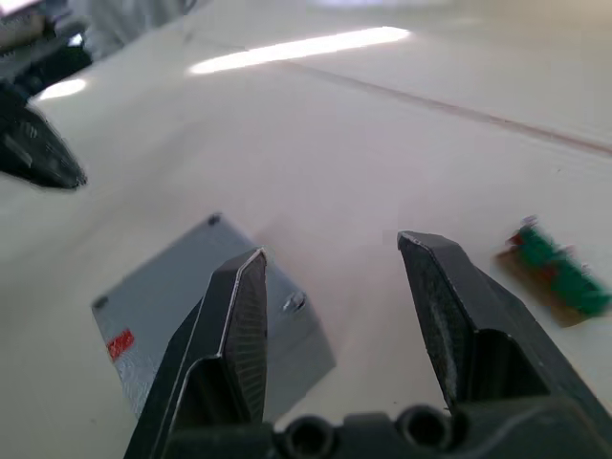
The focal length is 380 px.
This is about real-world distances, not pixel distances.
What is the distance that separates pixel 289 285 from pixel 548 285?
119 mm

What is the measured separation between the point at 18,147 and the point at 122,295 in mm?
82

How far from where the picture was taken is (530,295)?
0.168 m

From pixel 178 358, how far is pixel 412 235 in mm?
60

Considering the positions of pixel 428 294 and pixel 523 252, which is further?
pixel 523 252

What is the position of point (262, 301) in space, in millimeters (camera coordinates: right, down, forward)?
(-10, 18, 89)

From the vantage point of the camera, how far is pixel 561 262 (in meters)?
0.157

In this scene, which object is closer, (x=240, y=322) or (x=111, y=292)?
(x=240, y=322)

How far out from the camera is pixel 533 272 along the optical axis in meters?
0.168

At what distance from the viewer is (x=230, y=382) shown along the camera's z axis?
0.064 meters

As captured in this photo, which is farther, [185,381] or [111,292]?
[111,292]

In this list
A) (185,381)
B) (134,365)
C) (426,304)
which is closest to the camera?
(185,381)

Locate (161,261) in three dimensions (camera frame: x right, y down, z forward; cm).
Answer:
(-6.3, 1.5, 16.2)

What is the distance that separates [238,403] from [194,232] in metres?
0.103

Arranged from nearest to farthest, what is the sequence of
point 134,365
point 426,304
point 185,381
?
point 185,381
point 426,304
point 134,365

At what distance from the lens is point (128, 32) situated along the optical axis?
686 mm

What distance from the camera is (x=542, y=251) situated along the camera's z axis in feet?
0.532

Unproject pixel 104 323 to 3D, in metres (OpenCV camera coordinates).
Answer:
(-0.080, 0.039, 0.149)

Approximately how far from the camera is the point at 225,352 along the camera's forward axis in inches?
2.47

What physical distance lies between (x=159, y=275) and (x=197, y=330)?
10.0 centimetres

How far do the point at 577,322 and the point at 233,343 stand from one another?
156mm

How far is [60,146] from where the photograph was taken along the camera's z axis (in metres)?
0.177

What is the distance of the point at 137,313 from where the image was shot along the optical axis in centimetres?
14.8
